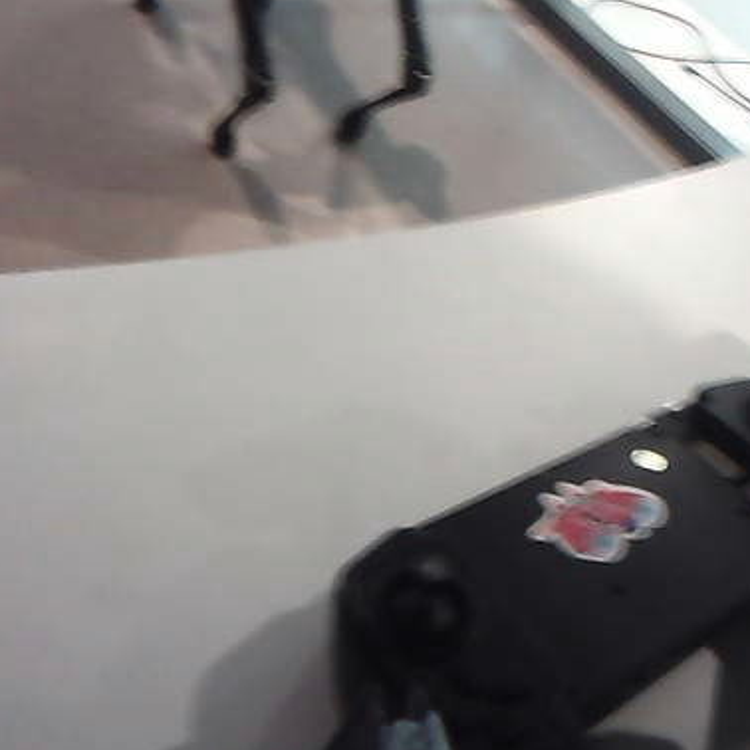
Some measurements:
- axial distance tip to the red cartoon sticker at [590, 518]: 192 mm
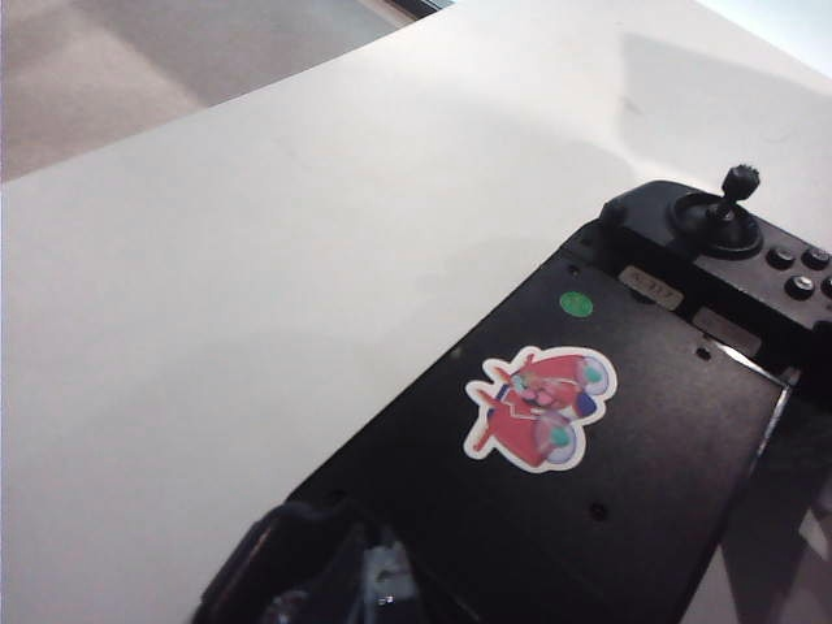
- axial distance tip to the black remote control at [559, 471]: 45 mm
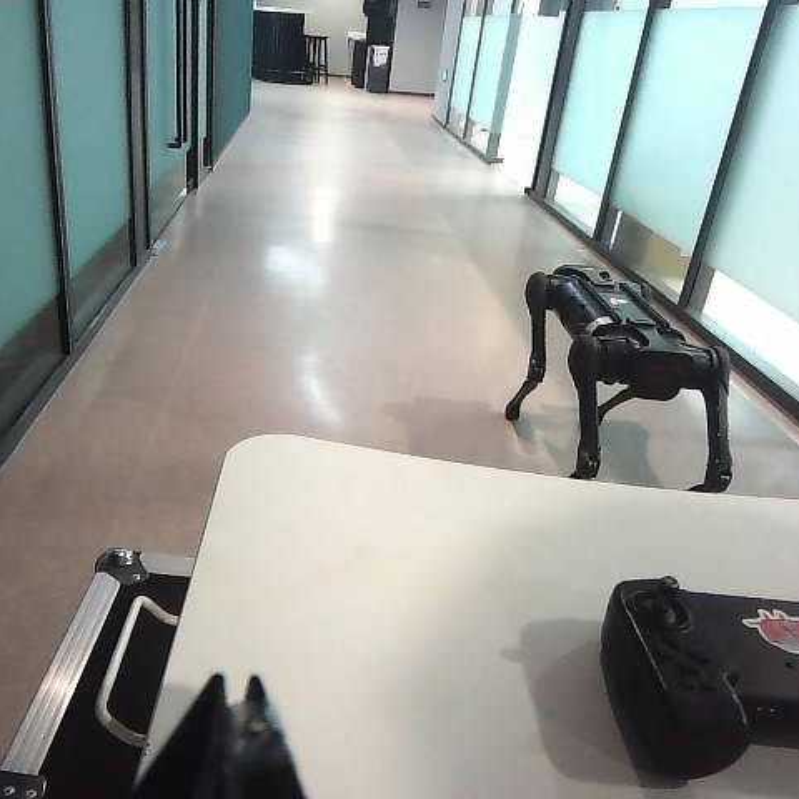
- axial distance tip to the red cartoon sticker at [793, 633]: 238 mm
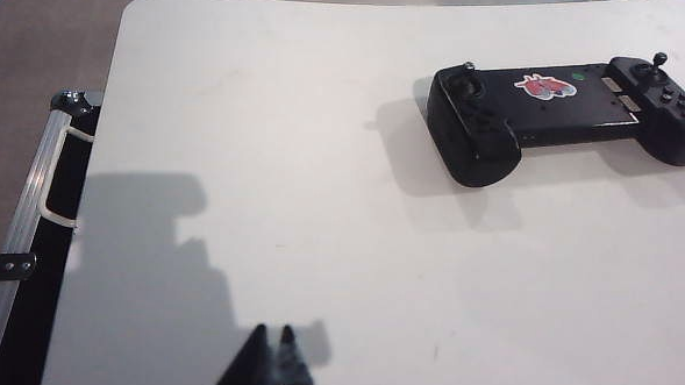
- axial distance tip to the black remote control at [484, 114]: 294 mm
